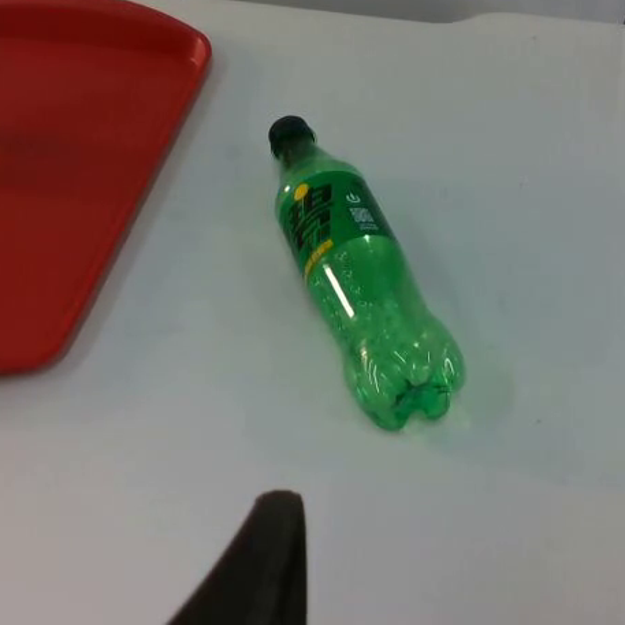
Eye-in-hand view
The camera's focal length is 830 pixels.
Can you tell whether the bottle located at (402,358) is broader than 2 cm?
Yes.

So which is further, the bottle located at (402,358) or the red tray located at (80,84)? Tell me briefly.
The red tray, by depth.

